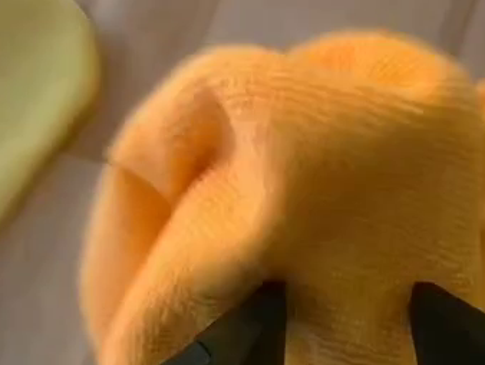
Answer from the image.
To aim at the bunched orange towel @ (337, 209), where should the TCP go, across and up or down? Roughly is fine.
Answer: I'd say 0 cm to the left and 3 cm up.
